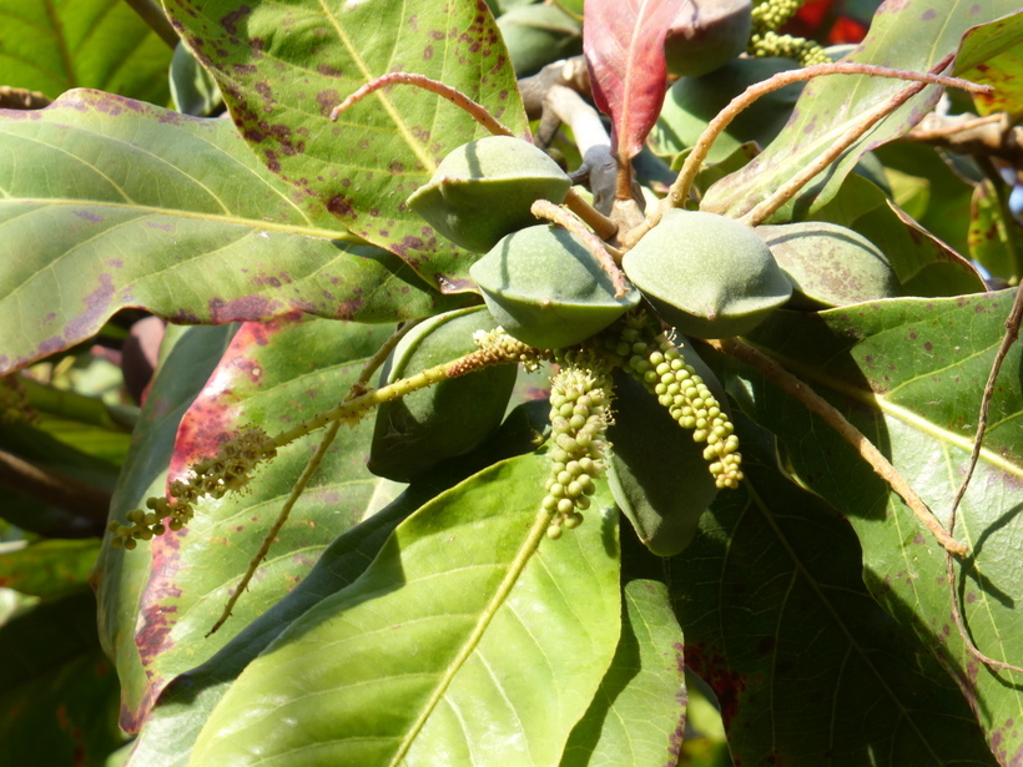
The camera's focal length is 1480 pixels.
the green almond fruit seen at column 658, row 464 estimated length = 2 inches.
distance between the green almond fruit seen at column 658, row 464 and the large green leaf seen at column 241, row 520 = 6 inches.
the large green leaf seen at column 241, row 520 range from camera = 18 inches.
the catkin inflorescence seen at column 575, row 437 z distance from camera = 13 inches.
